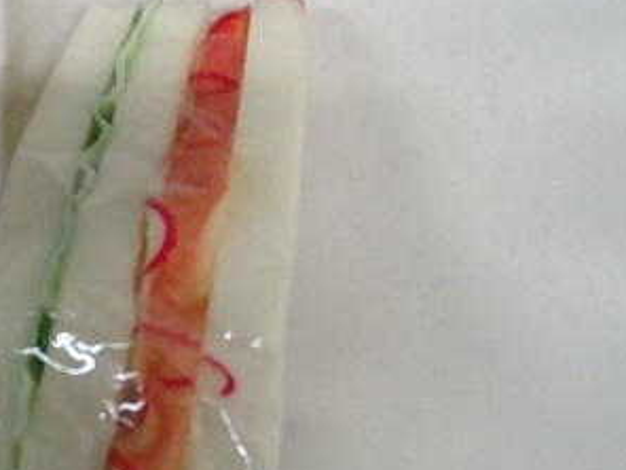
**Question:** Which is closer to where the photo was taken from, the spot at pixel (39, 212) or the spot at pixel (295, 282)?
**Answer:** The spot at pixel (39, 212) is closest.

**Question:** Farther one, the spot at pixel (70, 312) or the spot at pixel (30, 41)?
**Answer:** the spot at pixel (30, 41)

**Question:** How far is the spot at pixel (586, 358) located from the spot at pixel (37, 202)? Roughly is fine.
**Answer:** Roughly 6 in.

**Question:** What is the depth value of the spot at pixel (610, 250)? Roughly is fine.
**Answer:** 8 in.

**Question:** Please determine how far apart the spot at pixel (295, 282) and the spot at pixel (610, 250) are. Roughly is fine.
**Answer:** About 3 in, straight-line.

